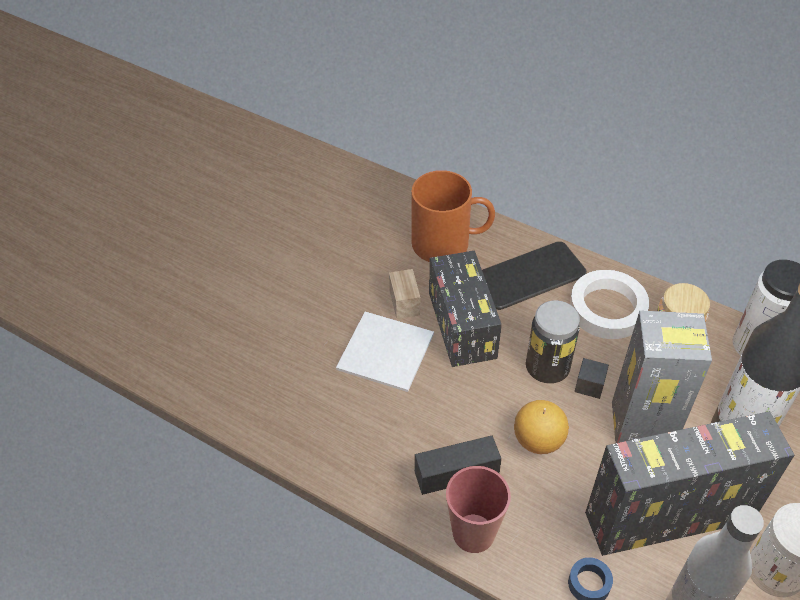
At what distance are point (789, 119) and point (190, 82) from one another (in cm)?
175.5

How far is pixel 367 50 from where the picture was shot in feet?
9.486

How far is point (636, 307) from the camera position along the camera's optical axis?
4.324 feet

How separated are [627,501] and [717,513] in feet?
0.505

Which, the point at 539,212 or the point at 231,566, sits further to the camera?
the point at 539,212

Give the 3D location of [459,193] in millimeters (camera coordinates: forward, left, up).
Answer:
(1394, -89, 160)

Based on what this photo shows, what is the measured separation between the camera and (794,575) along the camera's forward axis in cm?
102.7

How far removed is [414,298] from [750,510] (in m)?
0.563

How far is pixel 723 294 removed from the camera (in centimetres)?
225.1

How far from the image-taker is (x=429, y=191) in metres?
1.401

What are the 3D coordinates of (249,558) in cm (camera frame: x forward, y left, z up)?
(183.3, 29.6, -50.9)

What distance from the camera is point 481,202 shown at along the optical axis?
1.360m

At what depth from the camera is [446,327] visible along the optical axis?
127.1 centimetres

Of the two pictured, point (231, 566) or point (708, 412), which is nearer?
point (708, 412)

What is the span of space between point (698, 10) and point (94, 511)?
7.790ft

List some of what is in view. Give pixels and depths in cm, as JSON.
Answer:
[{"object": "box", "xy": [660, 374], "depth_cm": 107.4}, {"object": "block", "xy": [452, 460], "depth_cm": 114.2}]

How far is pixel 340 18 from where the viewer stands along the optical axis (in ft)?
9.850
